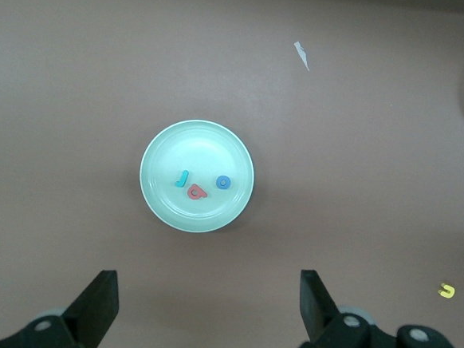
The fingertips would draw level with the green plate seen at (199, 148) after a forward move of 39.9 centimetres.
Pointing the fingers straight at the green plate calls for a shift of 4.4 centimetres to the left and 4.9 centimetres up.
